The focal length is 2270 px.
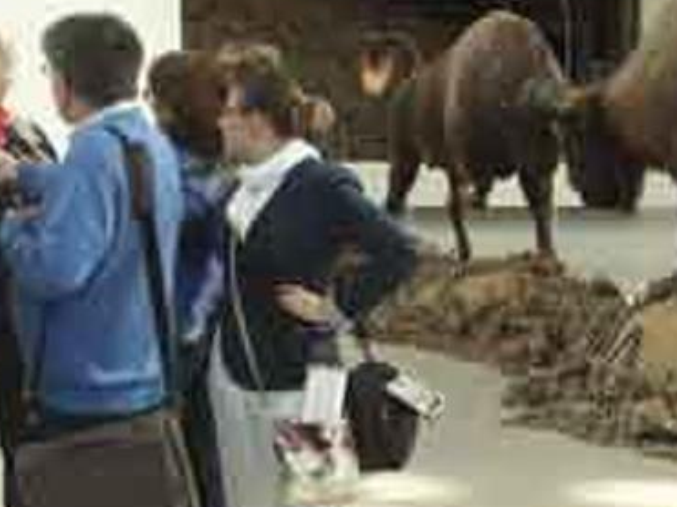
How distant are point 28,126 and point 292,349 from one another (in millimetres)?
764

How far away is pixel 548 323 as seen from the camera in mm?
10375

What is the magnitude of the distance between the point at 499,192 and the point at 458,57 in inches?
341

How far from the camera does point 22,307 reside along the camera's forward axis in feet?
14.1

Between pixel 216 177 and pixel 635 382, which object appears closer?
pixel 216 177

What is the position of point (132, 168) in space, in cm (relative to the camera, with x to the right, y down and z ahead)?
(-38, -16, 423)

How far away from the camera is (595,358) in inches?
361

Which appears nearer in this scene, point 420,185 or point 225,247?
point 225,247

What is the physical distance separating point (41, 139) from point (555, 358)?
5.39 m

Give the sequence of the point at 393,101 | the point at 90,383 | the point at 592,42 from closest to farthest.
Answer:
the point at 90,383
the point at 393,101
the point at 592,42

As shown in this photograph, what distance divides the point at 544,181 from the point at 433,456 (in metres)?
3.67

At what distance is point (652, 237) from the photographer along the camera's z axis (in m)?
17.2

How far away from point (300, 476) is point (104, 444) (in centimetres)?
46

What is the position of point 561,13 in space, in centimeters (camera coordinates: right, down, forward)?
(252, -271, 2568)

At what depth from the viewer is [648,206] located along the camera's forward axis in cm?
2011

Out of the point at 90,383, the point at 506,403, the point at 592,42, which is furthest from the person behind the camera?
the point at 592,42

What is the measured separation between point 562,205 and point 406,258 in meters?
16.2

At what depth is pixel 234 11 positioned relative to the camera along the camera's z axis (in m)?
22.9

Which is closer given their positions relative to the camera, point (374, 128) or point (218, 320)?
point (218, 320)

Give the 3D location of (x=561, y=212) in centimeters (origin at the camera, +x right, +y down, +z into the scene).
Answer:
(200, -37, 2035)

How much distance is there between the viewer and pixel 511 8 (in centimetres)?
2534

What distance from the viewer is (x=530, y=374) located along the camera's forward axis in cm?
960

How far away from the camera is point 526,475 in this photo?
7.83 meters
